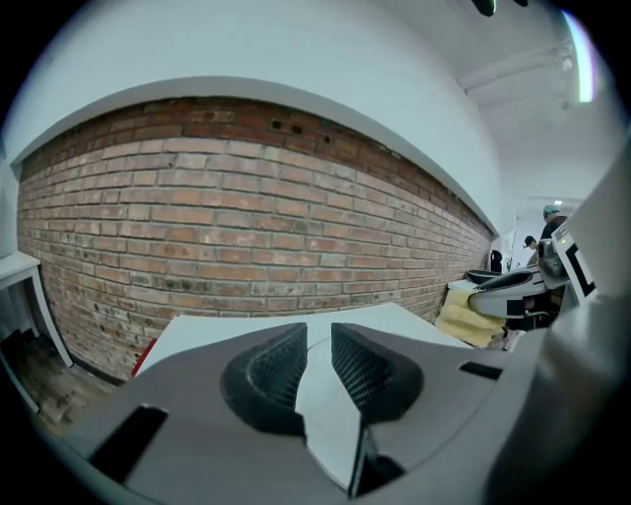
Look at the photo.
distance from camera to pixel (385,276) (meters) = 0.700
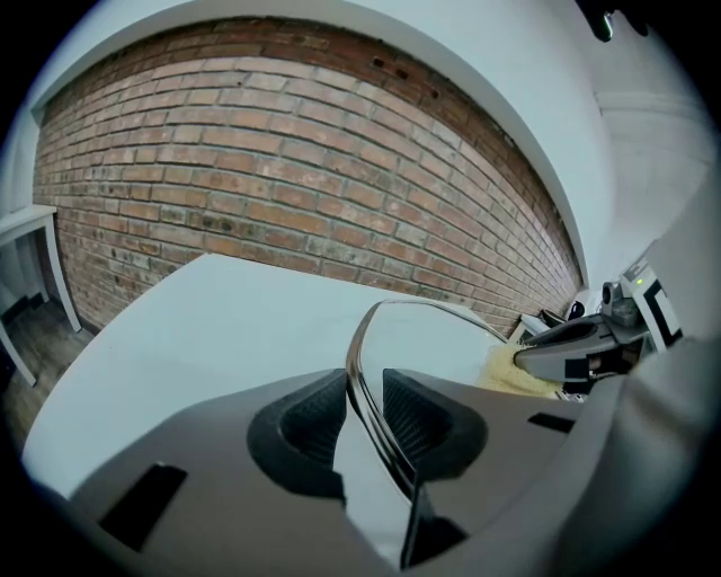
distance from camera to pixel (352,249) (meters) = 0.494
